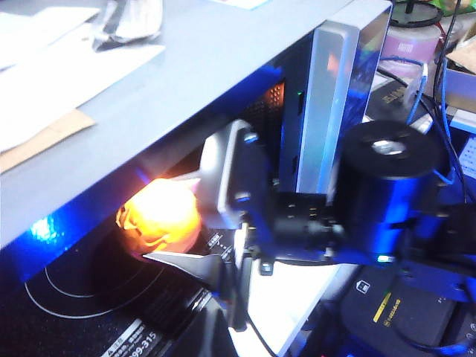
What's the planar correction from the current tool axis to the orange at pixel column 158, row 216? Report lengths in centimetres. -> Left 6.7 cm and down 9.0 cm
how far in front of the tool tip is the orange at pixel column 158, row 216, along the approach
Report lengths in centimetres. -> ~17.4 cm
